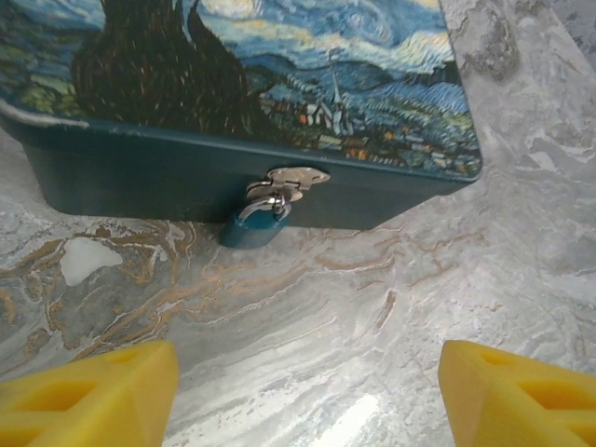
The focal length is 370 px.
camera to the padlock at column 251, row 226 distance pls
Give it in cm. Number only. Answer: 15
Identify whichever of the metal hasp at column 295, row 177 and the spot at column 306, row 235 lies farther from the camera. Answer: spot at column 306, row 235
camera to the spot at column 550, row 72 distance pls
Give it in cm. Number only. Answer: 40
depth from camera for the spot at column 501, row 421
Give it in cm. Number only. Answer: 7
Which one's further back, the spot at column 313, row 143 or the spot at column 369, row 424? Answer: spot at column 369, row 424
